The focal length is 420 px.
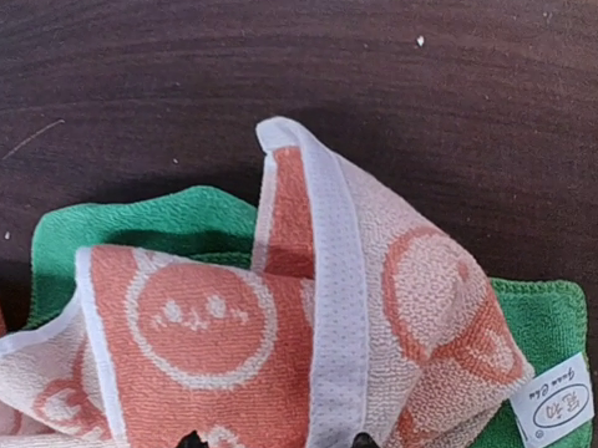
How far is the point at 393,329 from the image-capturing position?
0.107 metres

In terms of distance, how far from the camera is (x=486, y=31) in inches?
7.04

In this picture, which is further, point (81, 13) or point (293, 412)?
point (81, 13)

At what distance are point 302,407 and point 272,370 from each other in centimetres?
1.6

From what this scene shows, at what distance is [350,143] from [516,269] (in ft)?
0.287

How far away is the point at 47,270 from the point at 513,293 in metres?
0.208

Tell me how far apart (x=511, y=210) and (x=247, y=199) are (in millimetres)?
113

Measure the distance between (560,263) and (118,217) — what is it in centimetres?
18.0

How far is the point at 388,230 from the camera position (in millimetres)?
120

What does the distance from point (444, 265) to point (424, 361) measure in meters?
0.028

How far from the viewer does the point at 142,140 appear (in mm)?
202

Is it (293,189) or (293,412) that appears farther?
(293,189)

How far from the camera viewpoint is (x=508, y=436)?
0.129 m

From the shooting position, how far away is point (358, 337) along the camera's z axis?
0.338 feet

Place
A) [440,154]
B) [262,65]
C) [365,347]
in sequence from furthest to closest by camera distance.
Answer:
[262,65] → [440,154] → [365,347]

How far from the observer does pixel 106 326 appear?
129mm

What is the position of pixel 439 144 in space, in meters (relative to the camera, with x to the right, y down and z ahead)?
(0.060, -0.034, 0.172)

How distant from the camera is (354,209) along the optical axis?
0.120 m

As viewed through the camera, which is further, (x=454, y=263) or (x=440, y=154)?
(x=440, y=154)

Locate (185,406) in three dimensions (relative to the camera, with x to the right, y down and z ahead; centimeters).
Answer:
(-3.6, 6.0, 12.5)

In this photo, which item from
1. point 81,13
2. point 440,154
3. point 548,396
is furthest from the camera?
point 81,13

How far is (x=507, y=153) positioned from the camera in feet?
0.542

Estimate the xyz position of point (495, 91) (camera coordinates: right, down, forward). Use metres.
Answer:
(0.090, -0.060, 0.172)
